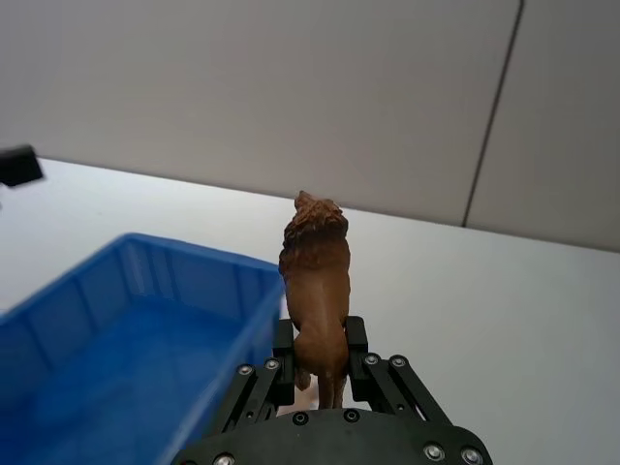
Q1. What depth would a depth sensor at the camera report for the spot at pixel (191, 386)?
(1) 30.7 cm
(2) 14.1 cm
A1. (1) 30.7 cm

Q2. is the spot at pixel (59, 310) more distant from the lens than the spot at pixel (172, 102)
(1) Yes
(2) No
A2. (2) No

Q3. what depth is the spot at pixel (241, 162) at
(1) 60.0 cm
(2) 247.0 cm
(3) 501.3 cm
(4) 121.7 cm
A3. (1) 60.0 cm

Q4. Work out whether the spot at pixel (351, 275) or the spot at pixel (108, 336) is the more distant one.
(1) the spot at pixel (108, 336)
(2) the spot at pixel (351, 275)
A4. (2) the spot at pixel (351, 275)

